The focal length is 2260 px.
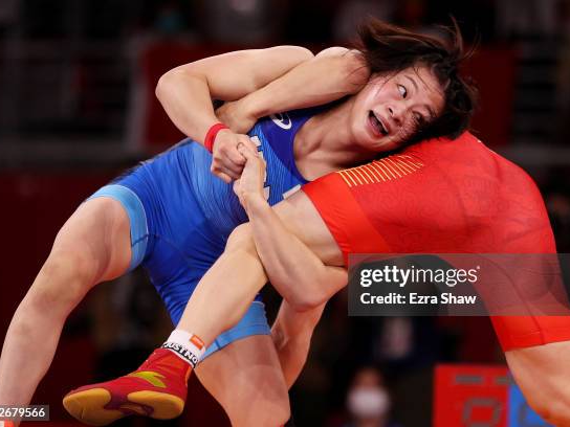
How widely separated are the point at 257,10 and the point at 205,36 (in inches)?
15.6

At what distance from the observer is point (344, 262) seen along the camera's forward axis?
6.39 metres

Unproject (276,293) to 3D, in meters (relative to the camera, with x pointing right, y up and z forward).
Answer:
(-0.05, -0.44, 12.36)

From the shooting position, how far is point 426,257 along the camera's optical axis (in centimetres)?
673

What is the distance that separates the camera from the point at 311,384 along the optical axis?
40.0 ft

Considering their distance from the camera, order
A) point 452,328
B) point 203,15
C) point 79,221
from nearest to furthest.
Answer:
point 79,221, point 452,328, point 203,15

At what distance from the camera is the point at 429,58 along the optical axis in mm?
6827

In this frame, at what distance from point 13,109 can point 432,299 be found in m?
9.51

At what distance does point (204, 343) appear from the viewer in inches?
236

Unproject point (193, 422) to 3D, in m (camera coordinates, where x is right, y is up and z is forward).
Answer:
(-0.53, -1.20, 12.99)

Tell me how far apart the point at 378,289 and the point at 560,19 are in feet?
27.9

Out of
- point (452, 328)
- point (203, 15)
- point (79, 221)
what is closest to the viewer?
point (79, 221)

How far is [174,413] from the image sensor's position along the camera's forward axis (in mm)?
5735

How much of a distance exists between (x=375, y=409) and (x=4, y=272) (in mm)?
3674

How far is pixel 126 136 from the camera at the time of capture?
15.7m

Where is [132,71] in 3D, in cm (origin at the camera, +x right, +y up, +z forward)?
(-106, 99, 1580)

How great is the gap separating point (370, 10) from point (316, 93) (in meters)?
8.73

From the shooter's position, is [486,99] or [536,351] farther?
[486,99]

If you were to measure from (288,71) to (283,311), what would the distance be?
94 cm

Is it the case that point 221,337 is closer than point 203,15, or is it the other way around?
point 221,337

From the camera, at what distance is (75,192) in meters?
14.5

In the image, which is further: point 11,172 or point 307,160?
point 11,172

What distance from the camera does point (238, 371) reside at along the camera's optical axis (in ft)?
22.7
